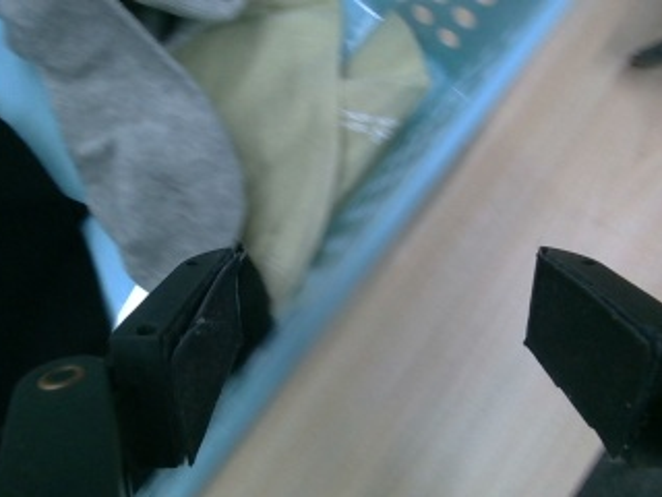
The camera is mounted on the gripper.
- Say the depth of the grey sock located at (141, 133).
A) 17.5 cm B) 9.8 cm
- A
- Need the closer of point (551, 311) and the pale yellow cloth located at (296, 125) to the camera.
A) point (551, 311) B) the pale yellow cloth located at (296, 125)
- A
- Depth comparison between point (121, 239) and point (346, 344): which is farther?
A) point (121, 239) B) point (346, 344)
- B
- The grey sock located at (141, 133) is how far from point (520, 336)?
A) 80.0 cm B) 162.5 cm C) 19.4 cm D) 39.4 cm
- C
- How far back from the lens is point (290, 48)?
A) 41.4 cm B) 19.1 cm C) 89.7 cm D) 194.6 cm
- B
